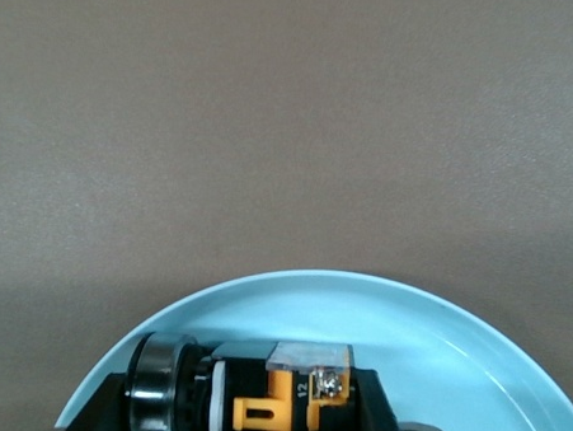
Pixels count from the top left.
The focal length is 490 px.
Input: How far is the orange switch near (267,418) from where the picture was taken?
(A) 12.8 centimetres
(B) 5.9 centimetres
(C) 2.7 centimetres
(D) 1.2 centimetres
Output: A
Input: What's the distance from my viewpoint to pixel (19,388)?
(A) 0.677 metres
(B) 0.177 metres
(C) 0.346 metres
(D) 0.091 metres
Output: B
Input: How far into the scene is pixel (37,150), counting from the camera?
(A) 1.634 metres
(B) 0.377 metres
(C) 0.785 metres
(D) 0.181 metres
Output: D
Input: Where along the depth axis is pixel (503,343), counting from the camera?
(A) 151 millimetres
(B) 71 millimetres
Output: A
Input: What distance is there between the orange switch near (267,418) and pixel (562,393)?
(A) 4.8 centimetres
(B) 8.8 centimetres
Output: B
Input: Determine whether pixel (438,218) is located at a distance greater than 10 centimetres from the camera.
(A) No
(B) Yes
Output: B
